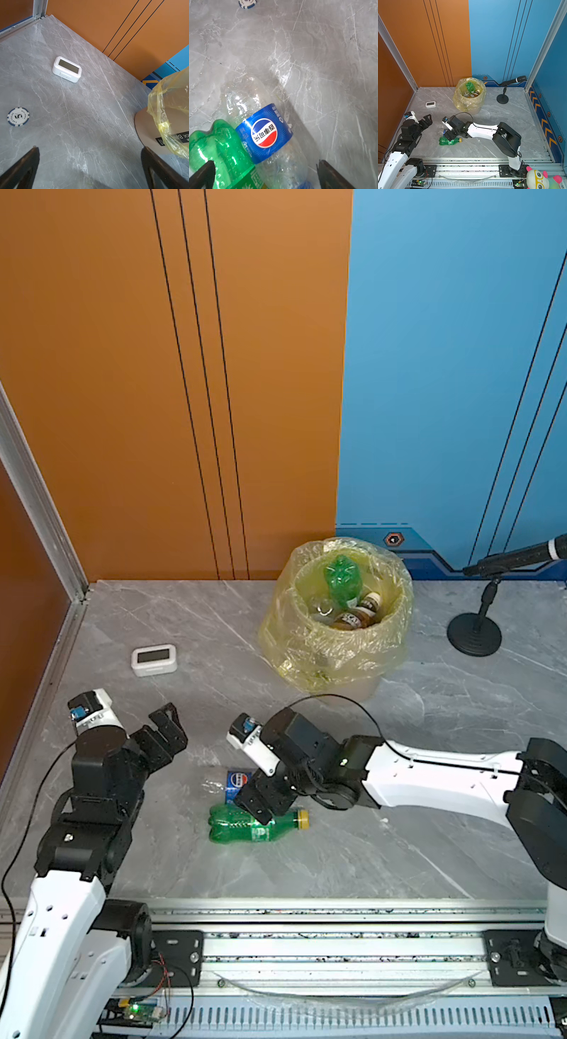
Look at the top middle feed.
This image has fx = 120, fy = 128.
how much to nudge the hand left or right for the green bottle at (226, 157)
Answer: 0.04 meters to the left
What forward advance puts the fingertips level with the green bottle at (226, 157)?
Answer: 0.02 meters
